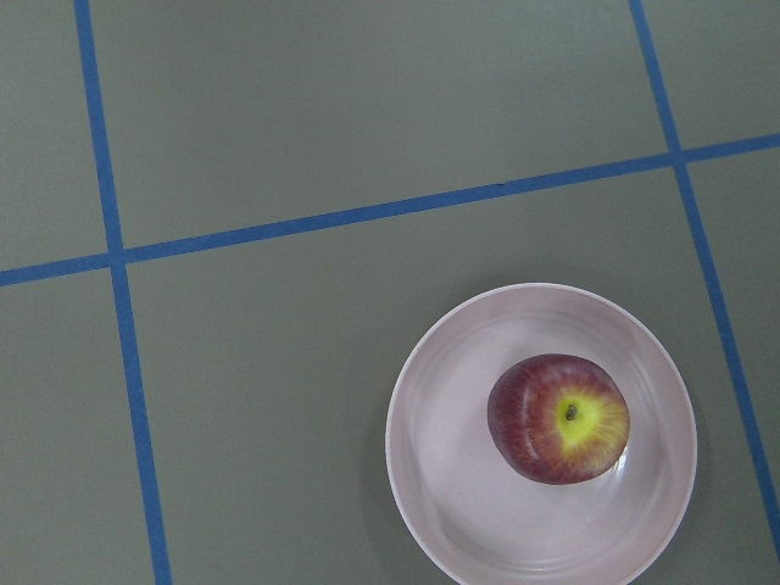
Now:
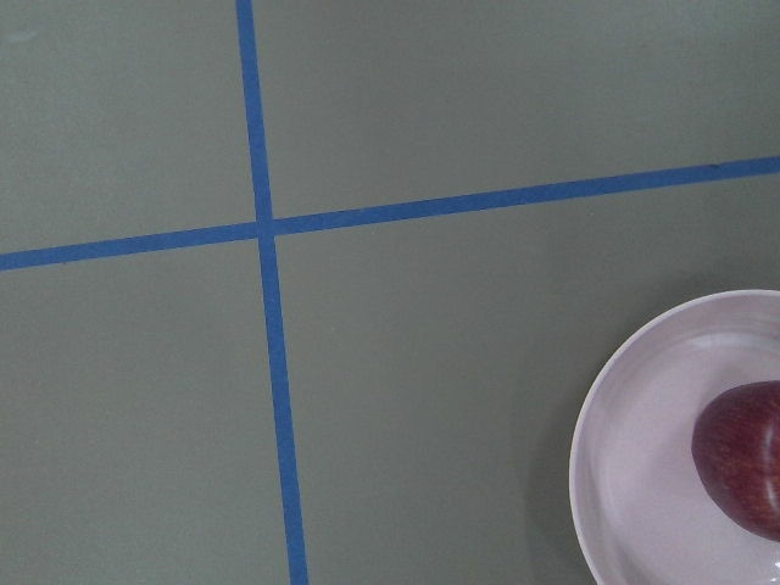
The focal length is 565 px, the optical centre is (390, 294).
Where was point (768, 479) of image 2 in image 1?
[525, 431]
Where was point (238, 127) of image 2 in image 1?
[87, 168]
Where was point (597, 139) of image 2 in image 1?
[403, 167]
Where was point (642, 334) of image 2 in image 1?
[440, 325]
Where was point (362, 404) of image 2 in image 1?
[212, 406]
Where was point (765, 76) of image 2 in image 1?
[535, 110]
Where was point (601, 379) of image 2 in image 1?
[409, 365]
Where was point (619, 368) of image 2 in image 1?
[425, 355]
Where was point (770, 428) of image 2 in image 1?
[526, 391]
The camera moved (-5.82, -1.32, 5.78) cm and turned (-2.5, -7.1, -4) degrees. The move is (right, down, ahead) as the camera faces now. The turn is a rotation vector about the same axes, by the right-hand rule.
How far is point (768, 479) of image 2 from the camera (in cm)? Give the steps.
Match in image 1: (525, 431)
Lens distortion: small
Corrected for the turn = (525, 431) rotated by (2.5, 7.1, 4) degrees = (590, 422)
Parallax in x = 590 - 768 = -178 px
Pixels from centre = 590 - 390 = 200 px
Depth = (focal length * move right - pixels from centre * move ahead) / parallax = (565 * (-5.82) - 200 * 5.78) / (-178) = (-3288.3 - 1156) / (-178) = -4444.3 / (-178) = 25.0 cm
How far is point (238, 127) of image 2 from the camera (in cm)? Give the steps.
Match in image 1: (87, 168)
Lens distortion: small
Corrected for the turn = (87, 168) rotated by (2.5, 7.1, 4) degrees = (179, 132)
Parallax in x = 179 - 238 = -59 px
Pixels from centre = 179 - 390 = -211 px
Depth = (focal length * move right - pixels from centre * move ahead) / parallax = (565 * (-5.82) - (-211) * 5.78) / (-59) = (-3288.3 - (-1219.58)) / (-59) = -2068.72 / (-59) = 35.1 cm
